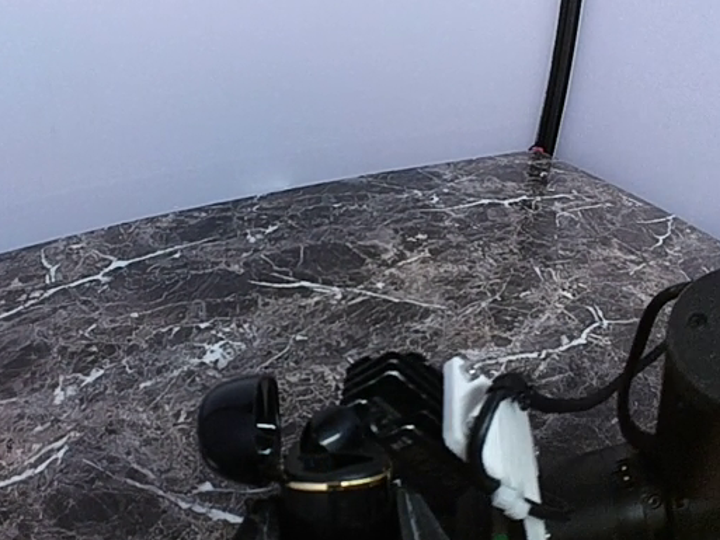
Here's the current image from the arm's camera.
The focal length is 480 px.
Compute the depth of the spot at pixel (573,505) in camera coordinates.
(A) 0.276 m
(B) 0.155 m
(B)

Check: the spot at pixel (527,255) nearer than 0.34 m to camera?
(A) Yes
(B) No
(B)

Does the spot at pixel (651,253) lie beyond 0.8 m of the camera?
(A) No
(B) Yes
(A)

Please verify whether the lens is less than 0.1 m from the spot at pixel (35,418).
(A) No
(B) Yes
(A)

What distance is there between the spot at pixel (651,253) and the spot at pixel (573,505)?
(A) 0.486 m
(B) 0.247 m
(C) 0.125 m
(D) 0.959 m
(A)

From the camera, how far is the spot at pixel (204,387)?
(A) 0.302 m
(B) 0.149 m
(A)

